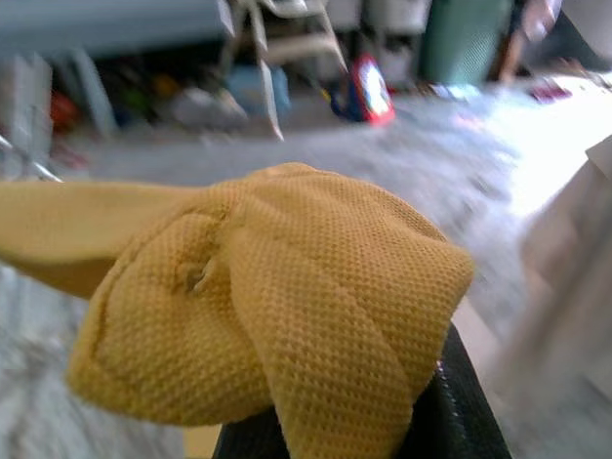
**Question:** What's the as-the-crow-flies distance from the spot at pixel 166,285 to the spot at pixel 236,225? (in cm) Format: JSON
**Answer:** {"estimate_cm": 1.5}

**Question:** When you look at this picture and think about how far things are from the camera, which would you say is nearer, the spot at pixel 9,336 or the spot at pixel 236,225? Format: JSON
**Answer:** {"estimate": "spot at pixel 236,225"}

**Question:** Quick one: the spot at pixel 166,285 or the spot at pixel 80,437, which is farther out from the camera? Format: JSON
**Answer:** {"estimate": "spot at pixel 80,437"}

**Question:** Is the spot at pixel 262,210 out past 10 cm from the camera? Format: JSON
**Answer:** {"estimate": false}

